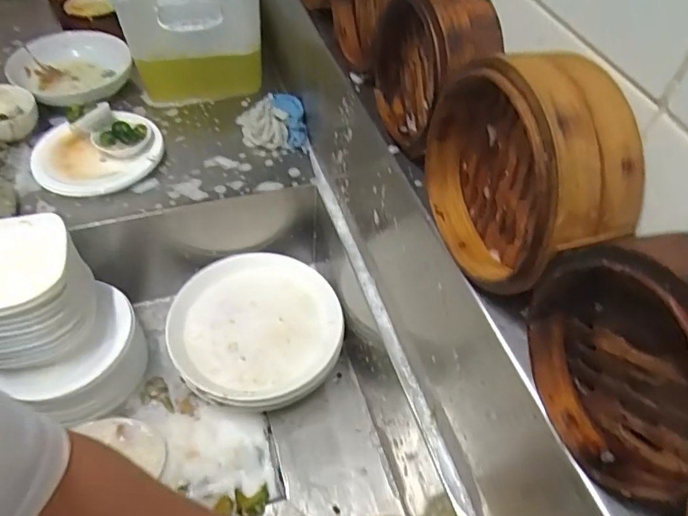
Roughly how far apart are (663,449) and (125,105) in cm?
91.4

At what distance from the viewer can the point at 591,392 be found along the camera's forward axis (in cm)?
34.4

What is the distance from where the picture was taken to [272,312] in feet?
2.707

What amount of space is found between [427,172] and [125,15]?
71.7 cm

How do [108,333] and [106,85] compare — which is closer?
[108,333]

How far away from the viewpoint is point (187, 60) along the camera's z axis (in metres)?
0.906

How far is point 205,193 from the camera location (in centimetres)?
79.1

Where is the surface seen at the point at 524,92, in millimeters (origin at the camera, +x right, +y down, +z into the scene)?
(105, -97, 305)

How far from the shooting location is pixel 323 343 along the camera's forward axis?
0.767 metres

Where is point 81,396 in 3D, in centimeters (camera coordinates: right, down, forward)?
(-35.0, 18.4, 68.8)

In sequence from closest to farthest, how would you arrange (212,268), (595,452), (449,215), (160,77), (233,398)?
(595,452) → (449,215) → (233,398) → (212,268) → (160,77)

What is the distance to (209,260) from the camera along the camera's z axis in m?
0.881

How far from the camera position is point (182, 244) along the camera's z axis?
2.752 ft

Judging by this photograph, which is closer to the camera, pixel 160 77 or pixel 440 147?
pixel 440 147

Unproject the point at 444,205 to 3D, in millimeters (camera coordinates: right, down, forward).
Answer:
(85, -44, 443)

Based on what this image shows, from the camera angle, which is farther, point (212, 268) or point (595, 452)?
point (212, 268)

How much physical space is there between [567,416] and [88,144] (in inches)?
31.16

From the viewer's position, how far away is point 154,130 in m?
0.843

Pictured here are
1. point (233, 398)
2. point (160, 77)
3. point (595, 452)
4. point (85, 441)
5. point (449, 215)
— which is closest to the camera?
point (595, 452)

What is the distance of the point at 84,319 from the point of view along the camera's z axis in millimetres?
745

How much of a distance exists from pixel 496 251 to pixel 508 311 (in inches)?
1.96

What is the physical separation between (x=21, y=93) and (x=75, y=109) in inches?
3.88

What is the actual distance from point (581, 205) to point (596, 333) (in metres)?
0.086
